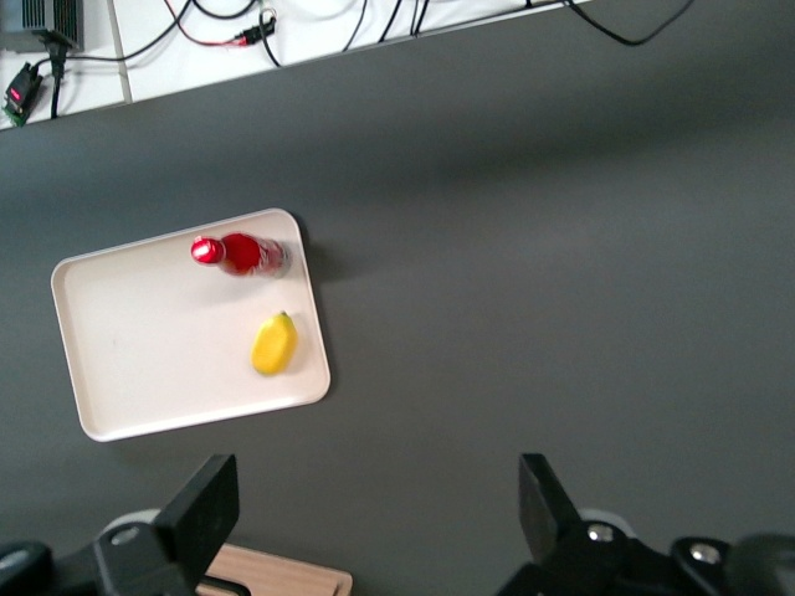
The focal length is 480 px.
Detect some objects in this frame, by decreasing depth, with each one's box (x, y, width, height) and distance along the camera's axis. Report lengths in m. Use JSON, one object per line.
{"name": "white rectangular tray", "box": [52, 209, 278, 232], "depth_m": 0.672}
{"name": "yellow mango", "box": [251, 312, 47, 63], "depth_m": 0.617}
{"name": "red bottle", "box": [191, 232, 97, 45], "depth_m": 0.507}

